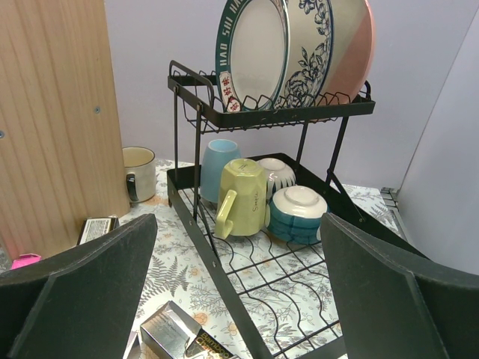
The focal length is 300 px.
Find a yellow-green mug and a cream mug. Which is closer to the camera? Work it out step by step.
Yellow-green mug: pixel (240, 217), depth ≈ 46.7 cm
Cream mug: pixel (140, 168), depth ≈ 54.0 cm
Depths: 46.7 < 54.0
Closer: yellow-green mug
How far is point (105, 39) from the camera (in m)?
0.403
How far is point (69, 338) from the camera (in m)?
0.074
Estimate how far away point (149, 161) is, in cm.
55.8
